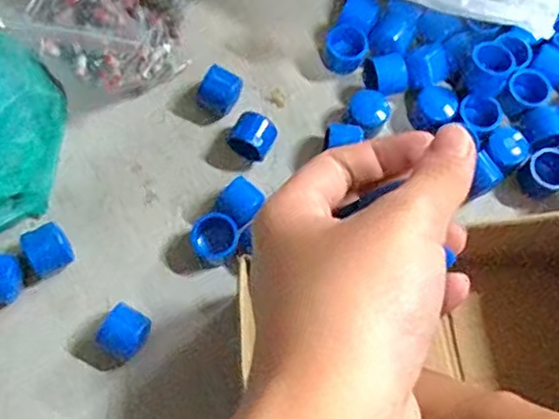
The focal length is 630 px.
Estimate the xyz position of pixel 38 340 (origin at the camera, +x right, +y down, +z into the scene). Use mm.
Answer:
(-194, 105, 498)

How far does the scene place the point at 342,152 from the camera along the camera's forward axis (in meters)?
0.22

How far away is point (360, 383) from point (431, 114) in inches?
18.48

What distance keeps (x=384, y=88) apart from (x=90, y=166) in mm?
275

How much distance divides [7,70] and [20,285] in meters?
0.17

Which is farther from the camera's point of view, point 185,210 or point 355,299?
point 185,210

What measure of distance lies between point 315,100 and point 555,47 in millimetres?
232

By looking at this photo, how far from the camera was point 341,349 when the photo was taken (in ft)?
0.45

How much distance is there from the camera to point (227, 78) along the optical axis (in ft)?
1.84

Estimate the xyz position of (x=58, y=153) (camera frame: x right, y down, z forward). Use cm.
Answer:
(-19.3, -4.9, 54.0)

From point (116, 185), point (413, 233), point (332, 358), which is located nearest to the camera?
point (332, 358)

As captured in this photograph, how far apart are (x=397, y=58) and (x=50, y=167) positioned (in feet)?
1.07

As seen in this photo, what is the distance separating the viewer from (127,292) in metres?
0.52

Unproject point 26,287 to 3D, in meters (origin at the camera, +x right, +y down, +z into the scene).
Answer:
(-0.203, 0.063, 0.497)

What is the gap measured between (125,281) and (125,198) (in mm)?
74

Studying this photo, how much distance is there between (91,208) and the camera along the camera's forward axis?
1.760 ft

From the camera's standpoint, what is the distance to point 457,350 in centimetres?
52.7

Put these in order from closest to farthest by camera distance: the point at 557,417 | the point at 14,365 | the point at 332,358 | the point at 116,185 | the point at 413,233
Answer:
the point at 332,358 < the point at 413,233 < the point at 557,417 < the point at 14,365 < the point at 116,185

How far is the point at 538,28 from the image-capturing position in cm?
54.7

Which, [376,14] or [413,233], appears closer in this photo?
[413,233]

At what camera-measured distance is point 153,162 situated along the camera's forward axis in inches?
21.94

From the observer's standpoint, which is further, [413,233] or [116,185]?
[116,185]

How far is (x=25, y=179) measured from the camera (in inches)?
20.39
